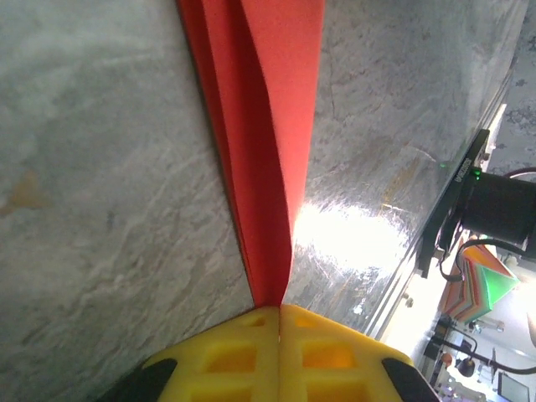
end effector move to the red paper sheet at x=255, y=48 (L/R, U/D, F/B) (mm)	left: 4, up: 71, back: 2
